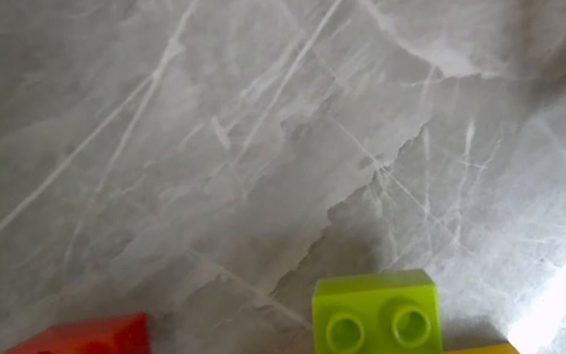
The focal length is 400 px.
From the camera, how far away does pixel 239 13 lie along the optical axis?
14.3cm

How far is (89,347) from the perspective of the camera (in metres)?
0.132

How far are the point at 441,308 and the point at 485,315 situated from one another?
0.016m

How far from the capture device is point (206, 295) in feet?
0.481

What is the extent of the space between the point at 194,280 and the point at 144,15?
3.32 inches

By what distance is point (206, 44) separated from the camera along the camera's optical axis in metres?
0.145

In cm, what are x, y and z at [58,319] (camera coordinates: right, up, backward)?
(-7.1, -4.4, -15.4)

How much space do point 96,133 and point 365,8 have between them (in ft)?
0.323

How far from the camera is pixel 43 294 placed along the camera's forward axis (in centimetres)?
15.5

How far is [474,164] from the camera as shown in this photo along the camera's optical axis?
0.131 metres

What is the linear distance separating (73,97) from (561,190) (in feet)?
0.555

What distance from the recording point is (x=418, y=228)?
134 mm

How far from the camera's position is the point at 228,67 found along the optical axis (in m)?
0.144

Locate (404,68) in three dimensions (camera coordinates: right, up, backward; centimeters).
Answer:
(4.2, 3.5, -13.5)

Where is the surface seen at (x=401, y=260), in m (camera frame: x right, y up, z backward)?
(0.041, -0.027, -0.135)

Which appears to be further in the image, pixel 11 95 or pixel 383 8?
pixel 11 95

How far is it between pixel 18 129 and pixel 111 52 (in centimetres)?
3.8

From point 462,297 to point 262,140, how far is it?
8.6 cm

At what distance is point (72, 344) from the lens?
0.133 m
